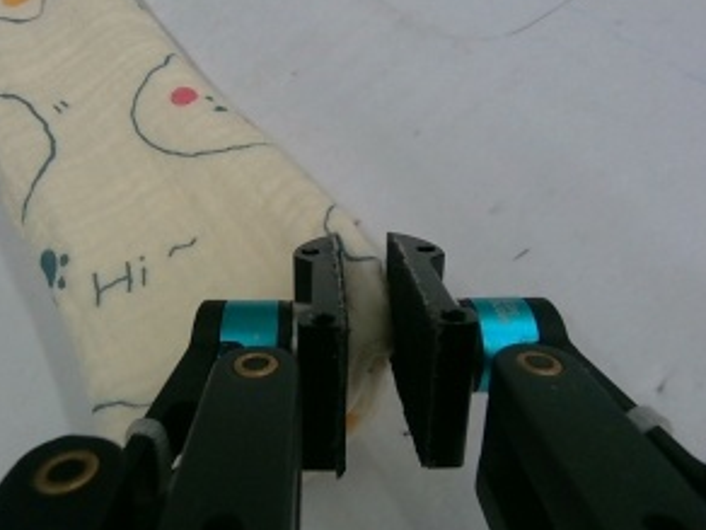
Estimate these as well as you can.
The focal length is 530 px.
In terms of depth, which comes first from the camera: the point at (499, 306) or the point at (30, 252)? point at (499, 306)
Is the point at (675, 168) or is the point at (695, 359) the farther one from the camera? point at (675, 168)
Taking 7 centimeters as the threshold, is the point at (64, 359) beyond it from the camera? yes
What's the as-the-crow-flies distance from the point at (64, 359) to the point at (192, 56), in cm? Number only. 11.4
Can you estimate how far the point at (695, 359) is from the point at (499, 306), in cm? Number only. 6.4
What's the 3D distance the point at (272, 71) to the point at (675, 168), in cm? Number only. 12.3
